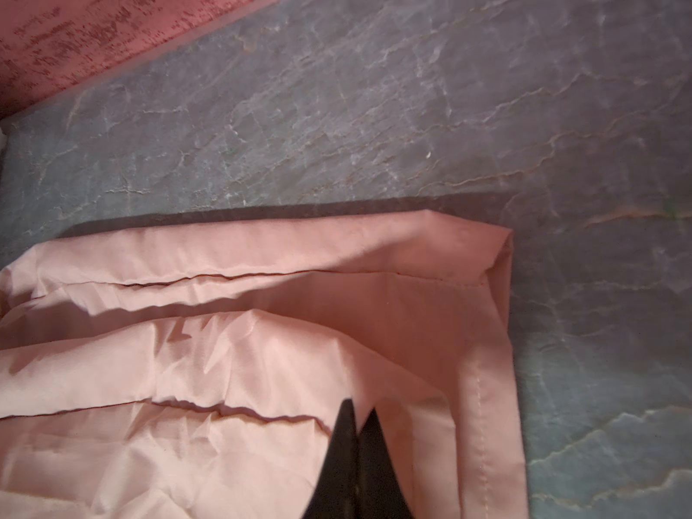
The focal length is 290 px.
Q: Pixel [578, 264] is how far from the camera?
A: I'd estimate 0.131 m.
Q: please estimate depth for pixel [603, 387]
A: I'd say 0.122 m.
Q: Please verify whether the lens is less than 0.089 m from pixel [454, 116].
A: no
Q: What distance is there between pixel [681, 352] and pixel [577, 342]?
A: Roughly 0.034 m in a straight line.
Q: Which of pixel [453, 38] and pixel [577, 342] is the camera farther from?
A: Probably pixel [453, 38].
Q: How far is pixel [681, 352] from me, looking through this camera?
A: About 0.114 m.
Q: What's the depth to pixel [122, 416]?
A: 0.190 m.
